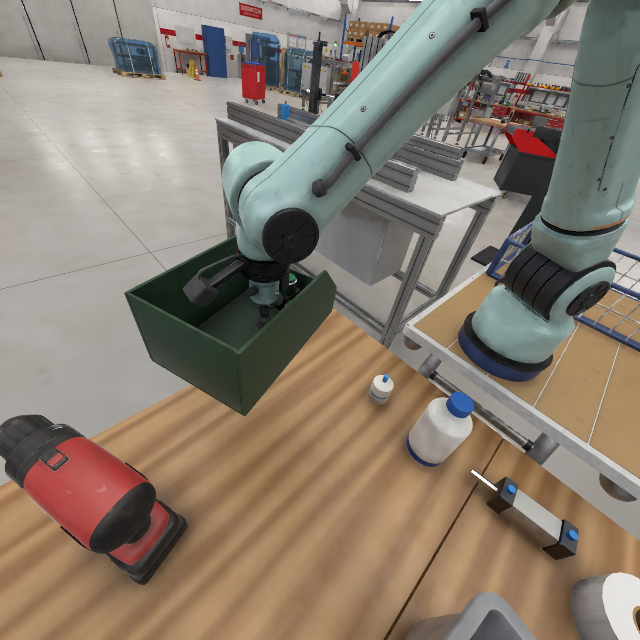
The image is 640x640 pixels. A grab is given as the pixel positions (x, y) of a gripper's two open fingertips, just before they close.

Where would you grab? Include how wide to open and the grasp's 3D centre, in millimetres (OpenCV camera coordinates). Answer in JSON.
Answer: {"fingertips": [[430, 397], [474, 433]], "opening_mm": 80, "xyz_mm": [212, 153, 467]}

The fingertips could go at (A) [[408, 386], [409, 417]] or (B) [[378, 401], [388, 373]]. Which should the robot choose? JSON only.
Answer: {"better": "B", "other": "misses"}

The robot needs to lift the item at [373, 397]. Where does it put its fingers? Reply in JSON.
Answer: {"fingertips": [[366, 379], [397, 396]]}

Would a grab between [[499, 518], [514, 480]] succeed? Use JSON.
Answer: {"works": true}

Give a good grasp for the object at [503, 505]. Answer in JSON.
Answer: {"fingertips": [[517, 535], [523, 489]]}

